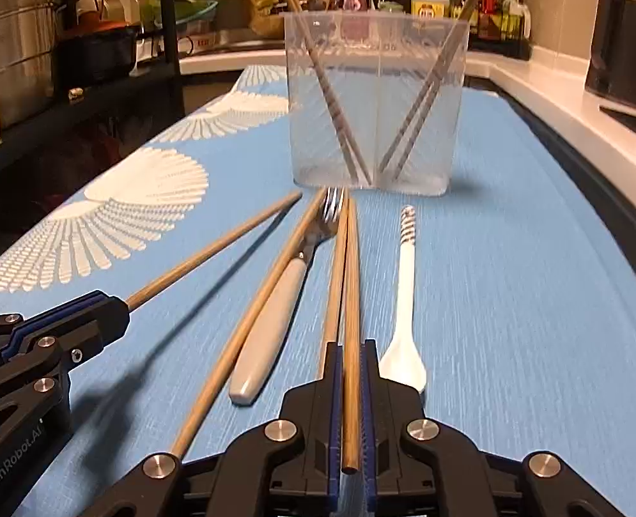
Which is the more faraway one, point 251,61 or point 125,404? -> Point 251,61.
Estimate how far from the lens point 266,259 is. No need to be exact. Write numbers in words. -> Twenty-six centimetres.
quick check: point 190,1 or point 447,413 closer to cam? -> Point 447,413.
I want to know how far point 29,179 is from the camera. No need to be exact. Write numbers in words. -> Sixty-one centimetres.
does the camera sit more than 13 centimetres from point 371,222
(Y/N) -> Y.
Measure point 447,413 to point 266,259, straight line. No need to be exact. Write numbers in words. -> Fifteen centimetres.
